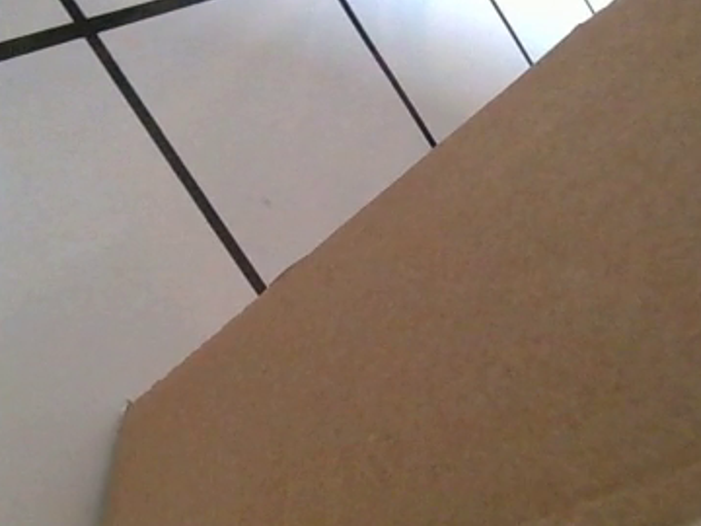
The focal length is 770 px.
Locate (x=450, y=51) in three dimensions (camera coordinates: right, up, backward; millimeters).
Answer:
(37, 78, -289)

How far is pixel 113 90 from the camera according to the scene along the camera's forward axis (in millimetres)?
177

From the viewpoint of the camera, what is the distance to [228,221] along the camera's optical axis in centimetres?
18.6

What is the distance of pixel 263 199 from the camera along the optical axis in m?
0.196

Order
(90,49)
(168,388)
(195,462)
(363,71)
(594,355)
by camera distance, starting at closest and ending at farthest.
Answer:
(594,355)
(195,462)
(168,388)
(90,49)
(363,71)

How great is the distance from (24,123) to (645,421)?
138 millimetres

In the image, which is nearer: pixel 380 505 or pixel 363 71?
pixel 380 505

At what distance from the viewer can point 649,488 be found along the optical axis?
60 mm

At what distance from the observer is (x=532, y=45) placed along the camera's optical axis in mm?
341

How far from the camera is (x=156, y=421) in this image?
13.5 cm

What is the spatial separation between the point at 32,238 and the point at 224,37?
0.086 meters

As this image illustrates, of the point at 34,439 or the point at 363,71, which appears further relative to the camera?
the point at 363,71

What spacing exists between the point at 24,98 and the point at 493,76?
0.195 m

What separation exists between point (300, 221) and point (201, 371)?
0.079 metres

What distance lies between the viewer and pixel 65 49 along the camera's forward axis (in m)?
0.171

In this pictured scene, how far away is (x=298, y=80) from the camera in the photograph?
0.732 ft

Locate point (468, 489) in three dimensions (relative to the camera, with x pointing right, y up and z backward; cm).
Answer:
(1.1, -2.2, -7.3)

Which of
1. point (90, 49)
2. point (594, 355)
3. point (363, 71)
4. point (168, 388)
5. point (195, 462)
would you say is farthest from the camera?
point (363, 71)

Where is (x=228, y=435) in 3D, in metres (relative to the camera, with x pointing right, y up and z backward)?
(-0.018, -0.025, -0.112)

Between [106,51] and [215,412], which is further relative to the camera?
[106,51]

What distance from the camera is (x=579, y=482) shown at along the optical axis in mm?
65

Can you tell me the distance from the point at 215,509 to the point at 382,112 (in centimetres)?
16.5
